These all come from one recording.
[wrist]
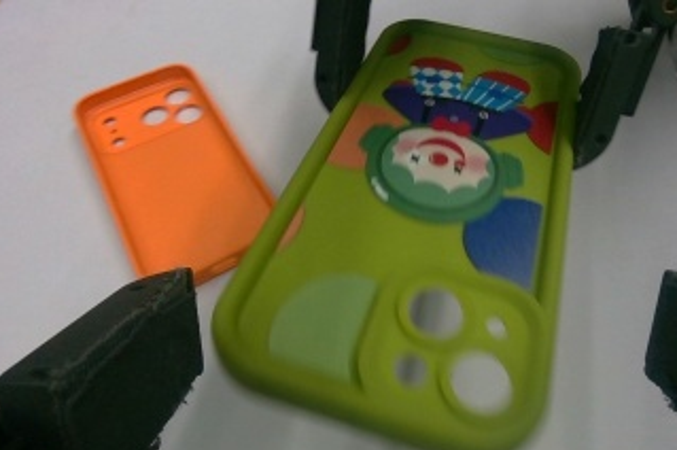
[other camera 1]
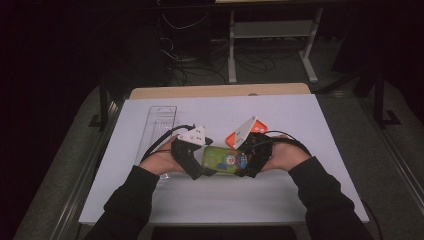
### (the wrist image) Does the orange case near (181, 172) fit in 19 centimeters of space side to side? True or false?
True

